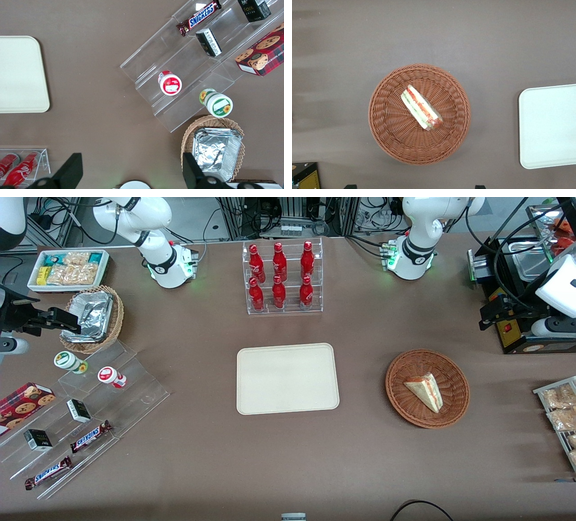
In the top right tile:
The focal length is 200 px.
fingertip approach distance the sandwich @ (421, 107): 37.1 cm
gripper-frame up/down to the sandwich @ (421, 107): Up: 3.6 cm
